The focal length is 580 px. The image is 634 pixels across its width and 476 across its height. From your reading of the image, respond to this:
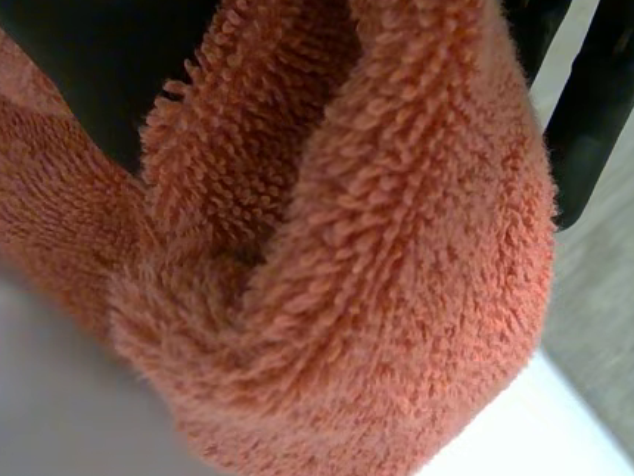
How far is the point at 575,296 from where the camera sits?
533 millimetres

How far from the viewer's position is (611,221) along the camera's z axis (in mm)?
525

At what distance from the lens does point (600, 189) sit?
1.757 feet

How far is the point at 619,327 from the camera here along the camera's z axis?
1.664 feet

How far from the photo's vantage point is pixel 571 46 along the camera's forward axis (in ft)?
1.869

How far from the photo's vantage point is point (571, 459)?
352mm

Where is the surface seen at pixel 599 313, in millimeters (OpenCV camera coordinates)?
(262, 70, 519)

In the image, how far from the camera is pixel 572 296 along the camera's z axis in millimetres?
535

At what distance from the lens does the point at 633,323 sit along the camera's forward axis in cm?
50.2

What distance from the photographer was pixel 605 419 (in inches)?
19.77
